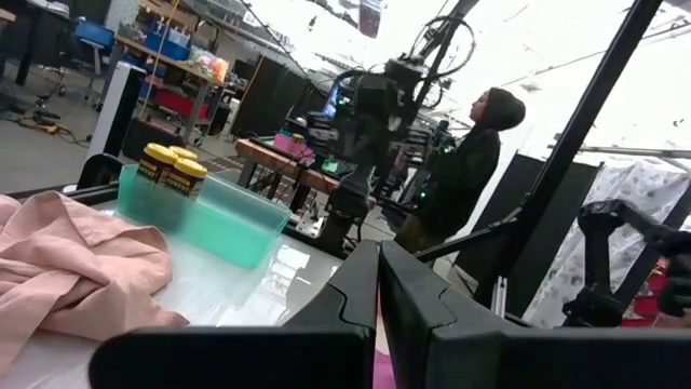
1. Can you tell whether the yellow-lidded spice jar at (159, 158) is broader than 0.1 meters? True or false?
false
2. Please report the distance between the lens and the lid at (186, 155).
That's 0.582 meters.
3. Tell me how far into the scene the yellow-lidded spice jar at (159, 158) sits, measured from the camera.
The yellow-lidded spice jar at (159, 158) sits about 0.531 meters away.
